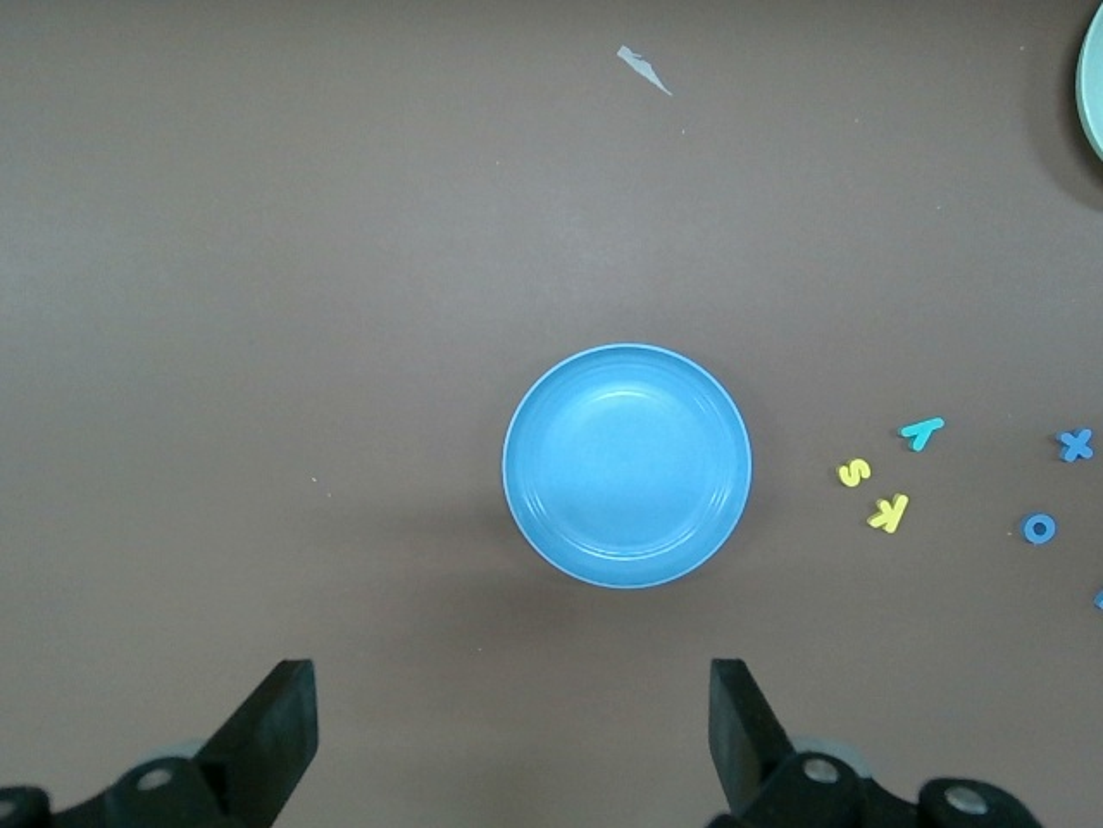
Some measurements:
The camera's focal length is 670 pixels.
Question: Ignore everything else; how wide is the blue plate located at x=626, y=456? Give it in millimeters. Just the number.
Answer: 196

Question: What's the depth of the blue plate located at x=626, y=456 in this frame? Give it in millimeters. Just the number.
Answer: 549

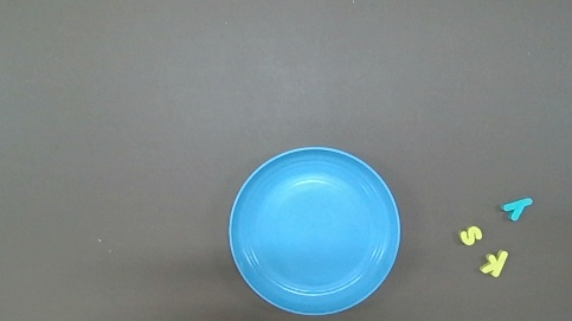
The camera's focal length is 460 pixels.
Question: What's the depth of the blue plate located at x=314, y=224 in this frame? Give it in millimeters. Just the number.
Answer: 549

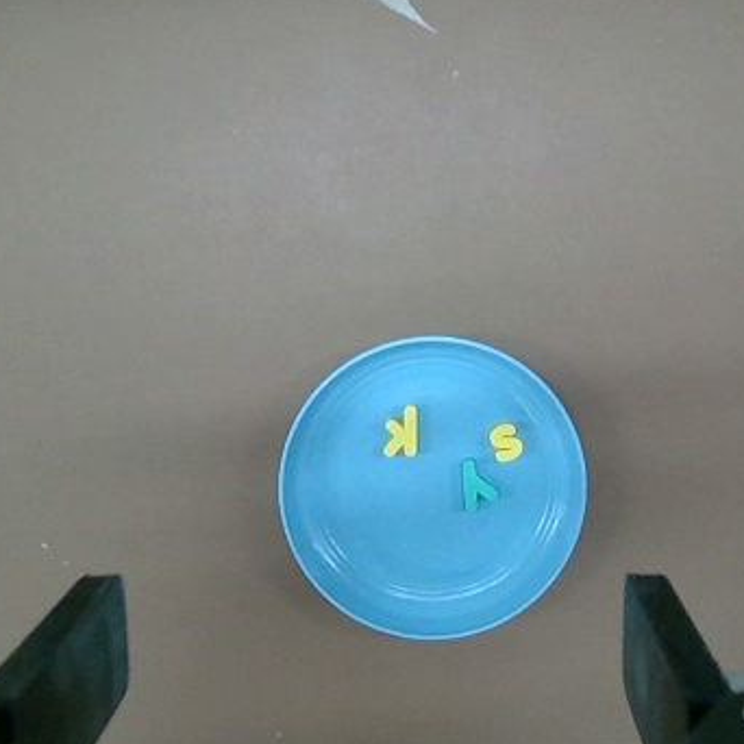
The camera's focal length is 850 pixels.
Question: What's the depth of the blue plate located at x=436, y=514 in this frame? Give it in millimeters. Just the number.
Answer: 558

